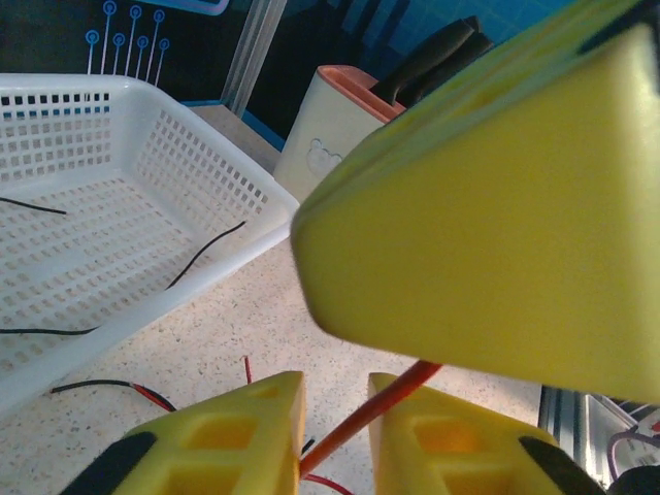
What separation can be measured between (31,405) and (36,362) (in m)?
0.11

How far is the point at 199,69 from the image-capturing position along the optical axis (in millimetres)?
684

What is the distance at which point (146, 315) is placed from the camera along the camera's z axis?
24.6cm

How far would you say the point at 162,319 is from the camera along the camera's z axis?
0.37 meters

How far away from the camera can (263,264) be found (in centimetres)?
48.1

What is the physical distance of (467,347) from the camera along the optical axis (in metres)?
0.04

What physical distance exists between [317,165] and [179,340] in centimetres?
25.3

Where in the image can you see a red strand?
(360, 421)

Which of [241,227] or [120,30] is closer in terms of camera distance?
[241,227]

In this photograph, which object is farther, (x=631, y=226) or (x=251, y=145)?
(x=251, y=145)

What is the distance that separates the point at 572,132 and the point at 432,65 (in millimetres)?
465

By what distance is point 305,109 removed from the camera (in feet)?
1.54

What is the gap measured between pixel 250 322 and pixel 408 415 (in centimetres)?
35.5

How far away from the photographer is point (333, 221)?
0.142 ft

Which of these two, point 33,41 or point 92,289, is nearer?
point 92,289

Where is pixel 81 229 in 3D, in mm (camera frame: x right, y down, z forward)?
(-241, -17, 386)

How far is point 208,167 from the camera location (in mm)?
436

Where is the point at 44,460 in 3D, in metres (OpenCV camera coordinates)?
(-0.183, 0.137, 0.255)
